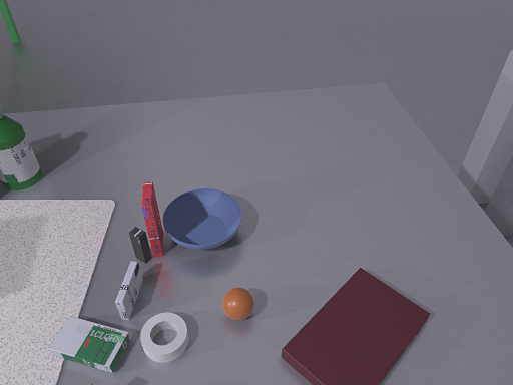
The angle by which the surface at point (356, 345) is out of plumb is 90 degrees.
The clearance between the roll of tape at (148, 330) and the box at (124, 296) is 3 cm.
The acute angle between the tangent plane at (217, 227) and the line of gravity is 90 degrees.
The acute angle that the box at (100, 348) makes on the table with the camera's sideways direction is 16 degrees.
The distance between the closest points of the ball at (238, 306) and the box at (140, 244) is 14 cm.
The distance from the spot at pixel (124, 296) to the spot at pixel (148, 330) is 5 cm.
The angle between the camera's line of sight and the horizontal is 43 degrees.
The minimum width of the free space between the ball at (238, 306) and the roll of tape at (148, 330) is 5 cm.
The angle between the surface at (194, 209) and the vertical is 52 degrees.
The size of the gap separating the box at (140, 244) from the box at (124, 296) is 3 cm.
